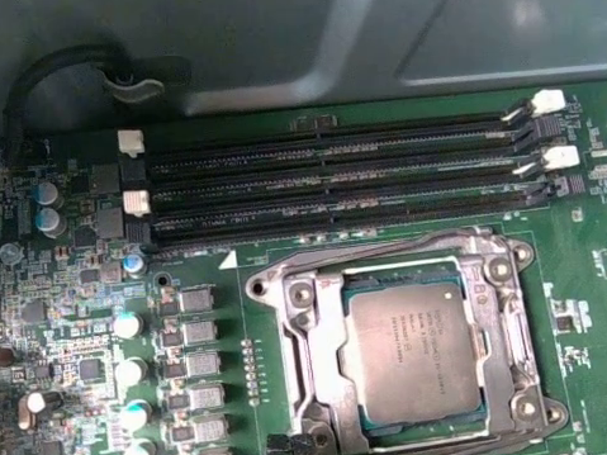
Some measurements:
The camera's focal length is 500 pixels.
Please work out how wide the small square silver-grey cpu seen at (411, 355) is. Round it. 5 cm
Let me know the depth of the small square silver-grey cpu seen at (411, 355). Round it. 16 cm
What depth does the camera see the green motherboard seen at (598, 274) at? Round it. 18 cm
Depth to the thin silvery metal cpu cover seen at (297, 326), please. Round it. 17 cm
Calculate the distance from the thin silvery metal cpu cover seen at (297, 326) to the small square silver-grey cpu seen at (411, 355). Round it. 4 cm
